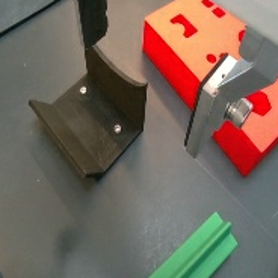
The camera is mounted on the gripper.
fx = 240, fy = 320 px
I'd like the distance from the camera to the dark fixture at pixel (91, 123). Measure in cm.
About 33.6 cm from the camera.
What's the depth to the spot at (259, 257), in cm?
It's about 27.9 cm away.
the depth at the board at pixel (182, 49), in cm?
It's about 34.7 cm away.
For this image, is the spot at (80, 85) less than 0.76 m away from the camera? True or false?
True.
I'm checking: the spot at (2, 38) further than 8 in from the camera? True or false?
True.
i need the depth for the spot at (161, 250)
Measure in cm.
27.7 cm from the camera.
